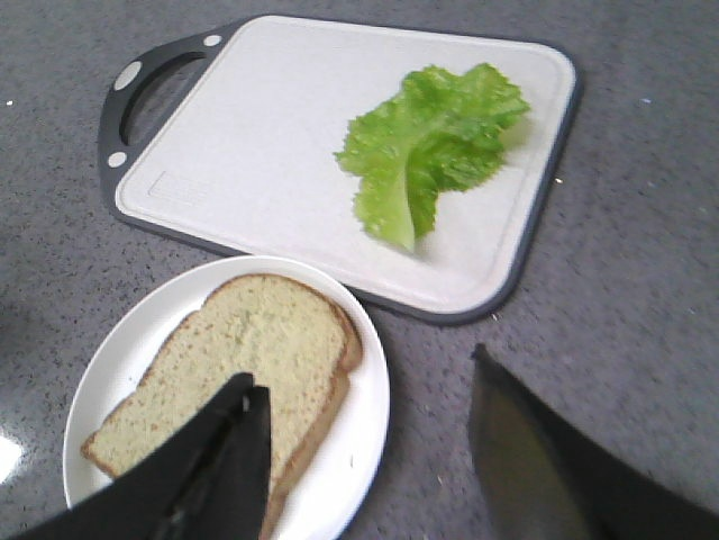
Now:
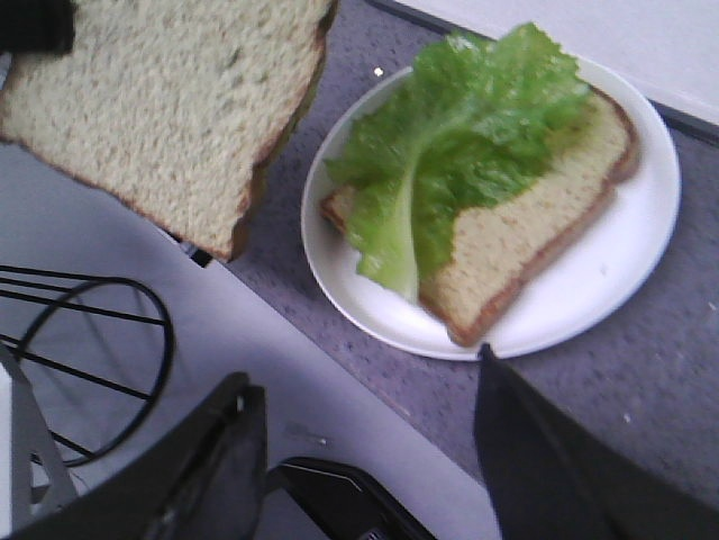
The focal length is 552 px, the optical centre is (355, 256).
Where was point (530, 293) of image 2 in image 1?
[293, 503]
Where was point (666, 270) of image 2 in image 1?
[403, 445]
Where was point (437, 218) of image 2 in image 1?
hidden
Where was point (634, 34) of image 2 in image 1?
[341, 233]
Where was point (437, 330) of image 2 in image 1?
out of view
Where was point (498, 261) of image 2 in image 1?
hidden
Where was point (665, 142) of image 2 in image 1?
[374, 331]
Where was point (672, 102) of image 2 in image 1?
[379, 289]
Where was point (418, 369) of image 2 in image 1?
out of view
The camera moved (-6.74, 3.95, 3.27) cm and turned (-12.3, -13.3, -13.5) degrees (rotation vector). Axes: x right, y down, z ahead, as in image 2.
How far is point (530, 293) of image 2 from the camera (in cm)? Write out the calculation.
In image 1: (293, 503)
Lens distortion: small
With the camera's turn undone = (293, 503) rotated by (12.3, 13.3, 13.5) degrees = (382, 366)
Parallax in x = 382 - 530 = -148 px
Pixels from centre = 382 - 355 = 27 px
Depth = (focal length * move right - pixels from centre * move ahead) / parallax = (552 * (-6.74) - 27 * 3.27) / (-148) = (-3720.48 - 88.29) / (-148) = -3808.77 / (-148) = 25.7 cm
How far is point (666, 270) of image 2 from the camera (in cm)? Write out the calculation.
In image 1: (403, 445)
Lens distortion: small
With the camera's turn undone = (403, 445) rotated by (12.3, 13.3, 13.5) degrees = (498, 346)
Parallax in x = 498 - 666 = -168 px
Pixels from centre = 498 - 355 = 143 px
Depth = (focal length * move right - pixels from centre * move ahead) / parallax = (552 * (-6.74) - 143 * 3.27) / (-168) = (-3720.48 - 467.61) / (-168) = -4188.09 / (-168) = 24.9 cm
